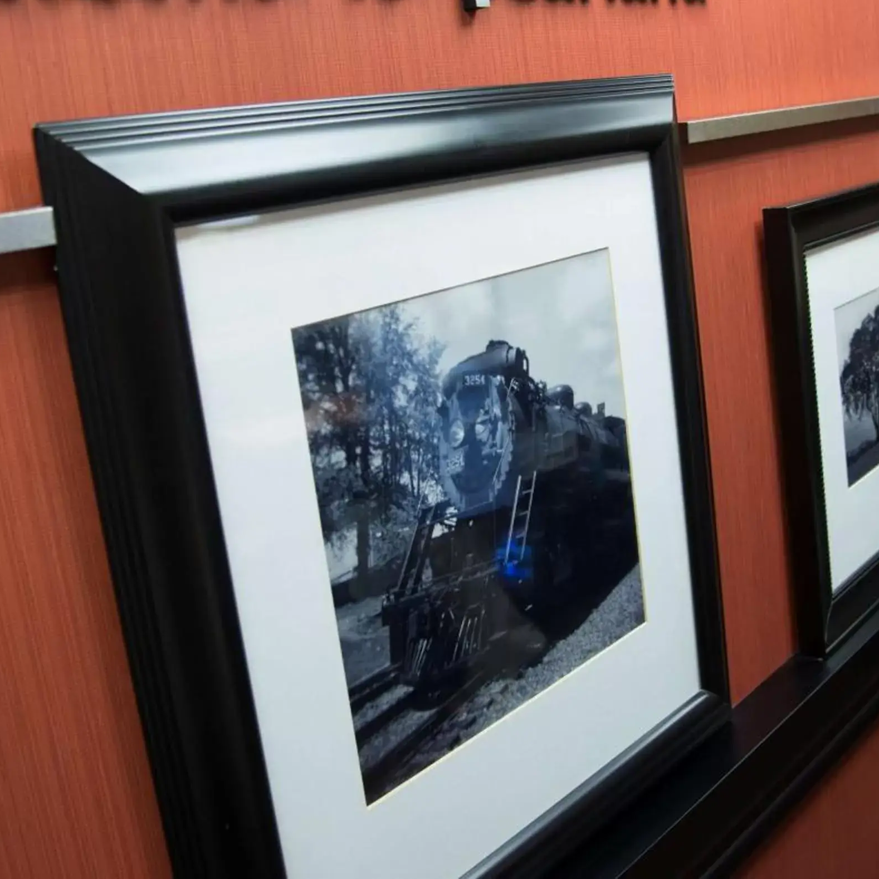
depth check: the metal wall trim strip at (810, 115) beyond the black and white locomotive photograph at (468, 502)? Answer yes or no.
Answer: Yes.
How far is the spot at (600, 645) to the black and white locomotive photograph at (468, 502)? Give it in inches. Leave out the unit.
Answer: 8.2
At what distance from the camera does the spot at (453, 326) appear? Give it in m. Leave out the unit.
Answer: 0.984
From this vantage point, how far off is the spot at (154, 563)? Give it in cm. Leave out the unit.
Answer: 81.2
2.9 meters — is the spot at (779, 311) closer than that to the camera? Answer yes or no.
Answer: Yes.
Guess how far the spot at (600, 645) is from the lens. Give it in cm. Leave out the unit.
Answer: 111.6
